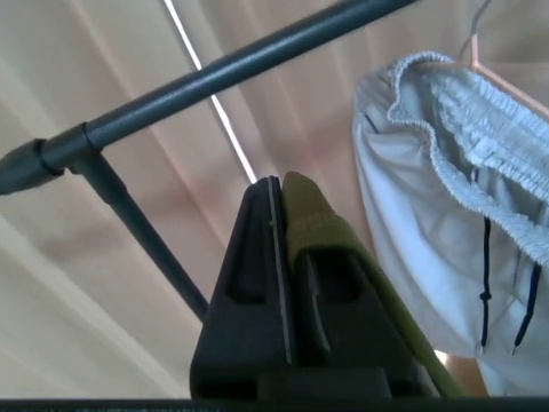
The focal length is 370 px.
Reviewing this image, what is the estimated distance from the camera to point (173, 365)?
980 millimetres

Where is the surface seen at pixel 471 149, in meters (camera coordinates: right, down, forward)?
(0.179, -0.052, 0.350)

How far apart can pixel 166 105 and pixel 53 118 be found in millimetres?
474

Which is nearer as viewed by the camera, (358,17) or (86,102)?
(358,17)

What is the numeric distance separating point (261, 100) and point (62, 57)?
0.31 metres

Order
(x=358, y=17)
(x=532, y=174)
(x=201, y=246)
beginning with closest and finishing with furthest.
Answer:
(x=358, y=17) → (x=532, y=174) → (x=201, y=246)

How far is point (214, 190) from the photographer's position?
72.2 cm

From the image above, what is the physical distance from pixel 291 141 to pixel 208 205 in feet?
0.69

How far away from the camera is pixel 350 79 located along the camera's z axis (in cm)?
61.3

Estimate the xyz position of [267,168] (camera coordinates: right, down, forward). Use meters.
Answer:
(-0.015, -0.069, 0.696)

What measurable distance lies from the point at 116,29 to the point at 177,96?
0.40 metres

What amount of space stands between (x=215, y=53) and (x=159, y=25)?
0.292 ft

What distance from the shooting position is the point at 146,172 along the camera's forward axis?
0.68 meters

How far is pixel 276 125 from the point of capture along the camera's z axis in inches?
25.56

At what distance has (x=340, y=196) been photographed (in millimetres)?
758

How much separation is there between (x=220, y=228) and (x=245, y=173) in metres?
0.14

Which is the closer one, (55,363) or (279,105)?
(279,105)

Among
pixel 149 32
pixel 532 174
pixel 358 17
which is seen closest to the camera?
pixel 358 17

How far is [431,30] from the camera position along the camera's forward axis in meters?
0.58

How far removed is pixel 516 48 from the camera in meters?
0.61

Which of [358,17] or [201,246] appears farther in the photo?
[201,246]

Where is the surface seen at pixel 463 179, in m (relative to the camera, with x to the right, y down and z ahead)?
(0.179, -0.026, 0.366)

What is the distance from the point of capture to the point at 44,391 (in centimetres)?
91.8
